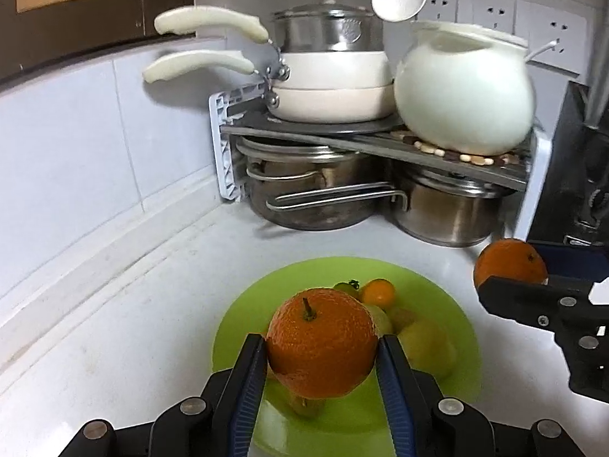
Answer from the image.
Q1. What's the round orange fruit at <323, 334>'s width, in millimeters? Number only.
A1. 38

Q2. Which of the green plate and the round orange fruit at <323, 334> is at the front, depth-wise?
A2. round orange fruit

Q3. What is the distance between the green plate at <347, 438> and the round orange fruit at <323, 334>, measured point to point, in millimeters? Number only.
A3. 141

